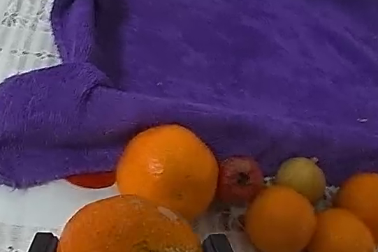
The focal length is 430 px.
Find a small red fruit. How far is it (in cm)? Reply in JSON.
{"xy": [239, 181], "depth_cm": 18.4}
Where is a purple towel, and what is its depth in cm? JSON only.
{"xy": [242, 43], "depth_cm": 28.1}
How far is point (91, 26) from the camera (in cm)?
21.0
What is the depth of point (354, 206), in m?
0.192
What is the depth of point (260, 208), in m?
0.180
